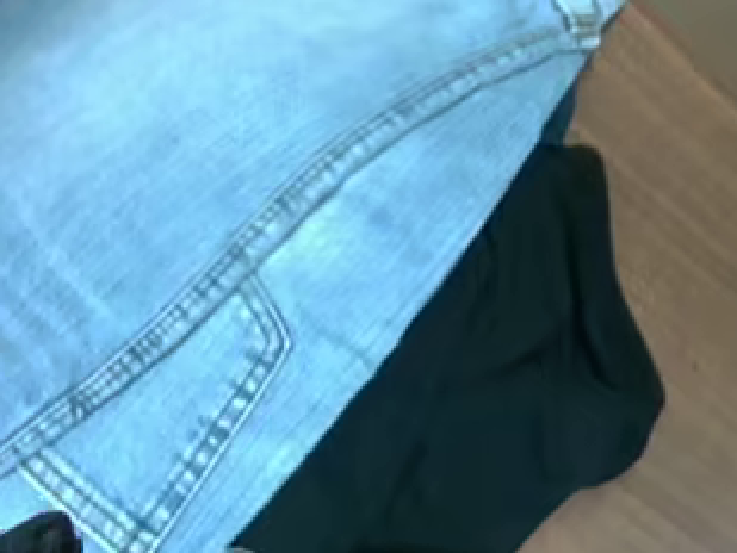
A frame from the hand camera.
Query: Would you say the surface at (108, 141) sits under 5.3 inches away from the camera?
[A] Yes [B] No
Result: B
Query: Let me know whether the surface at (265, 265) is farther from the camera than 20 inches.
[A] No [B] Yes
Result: A
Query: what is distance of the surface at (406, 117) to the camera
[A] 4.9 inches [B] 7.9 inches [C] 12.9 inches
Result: C
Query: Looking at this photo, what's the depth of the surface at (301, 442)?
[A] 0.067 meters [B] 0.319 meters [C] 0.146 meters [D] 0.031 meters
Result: B
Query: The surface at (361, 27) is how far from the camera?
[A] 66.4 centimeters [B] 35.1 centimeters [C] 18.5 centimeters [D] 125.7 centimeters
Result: B
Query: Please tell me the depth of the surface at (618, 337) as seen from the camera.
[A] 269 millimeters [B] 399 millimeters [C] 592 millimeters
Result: B
